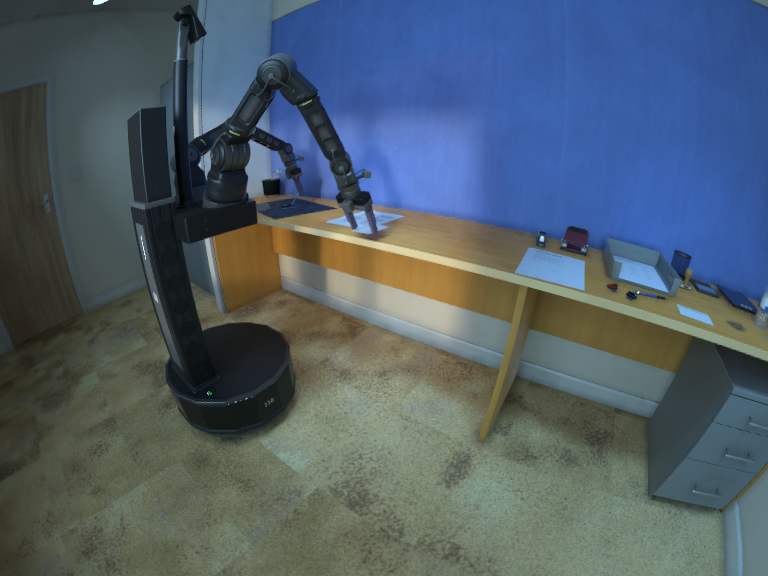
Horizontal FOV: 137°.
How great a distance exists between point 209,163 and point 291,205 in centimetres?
65.3

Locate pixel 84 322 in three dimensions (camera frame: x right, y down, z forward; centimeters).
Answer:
(-245.2, 28.2, 182.0)

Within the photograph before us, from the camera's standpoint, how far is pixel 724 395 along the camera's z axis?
56.2 centimetres

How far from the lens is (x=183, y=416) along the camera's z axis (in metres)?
1.134

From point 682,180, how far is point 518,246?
2.543 feet

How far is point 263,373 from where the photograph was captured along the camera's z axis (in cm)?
119.2

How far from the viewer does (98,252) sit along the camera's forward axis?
77.97 inches

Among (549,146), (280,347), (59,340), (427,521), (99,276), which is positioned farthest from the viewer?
(99,276)

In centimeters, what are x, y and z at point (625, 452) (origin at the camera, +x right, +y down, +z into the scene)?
(107.3, 73.1, 101.6)

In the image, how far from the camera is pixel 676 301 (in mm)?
711

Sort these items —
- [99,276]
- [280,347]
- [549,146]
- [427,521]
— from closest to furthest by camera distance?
[427,521], [549,146], [280,347], [99,276]

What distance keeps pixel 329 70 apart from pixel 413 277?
4.236ft

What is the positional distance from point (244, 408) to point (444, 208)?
4.067 feet

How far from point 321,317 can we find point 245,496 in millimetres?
1304

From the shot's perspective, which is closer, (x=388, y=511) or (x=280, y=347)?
(x=388, y=511)

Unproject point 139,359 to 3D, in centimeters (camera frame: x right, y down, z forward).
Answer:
(-148.9, 43.5, 153.6)

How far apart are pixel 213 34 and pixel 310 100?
1498mm

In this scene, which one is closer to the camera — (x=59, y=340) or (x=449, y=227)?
(x=449, y=227)

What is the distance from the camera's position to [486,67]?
1116mm

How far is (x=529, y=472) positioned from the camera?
1.023m

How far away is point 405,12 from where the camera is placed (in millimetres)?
1181

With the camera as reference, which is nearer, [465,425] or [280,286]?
[465,425]

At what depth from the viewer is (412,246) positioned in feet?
3.468
